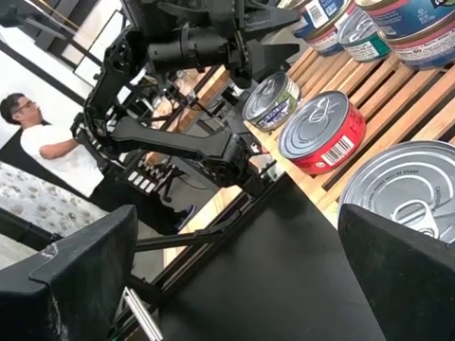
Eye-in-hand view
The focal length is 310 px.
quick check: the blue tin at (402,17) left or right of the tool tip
right
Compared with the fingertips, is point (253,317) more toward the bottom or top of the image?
bottom
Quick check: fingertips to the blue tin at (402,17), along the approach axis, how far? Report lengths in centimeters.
17.6cm
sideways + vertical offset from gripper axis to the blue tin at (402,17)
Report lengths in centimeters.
right: 13.8cm and up: 8.3cm
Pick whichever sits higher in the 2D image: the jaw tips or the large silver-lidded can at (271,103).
the large silver-lidded can at (271,103)
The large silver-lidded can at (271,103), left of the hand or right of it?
right
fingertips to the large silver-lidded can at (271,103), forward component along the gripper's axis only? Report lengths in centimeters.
32.7cm
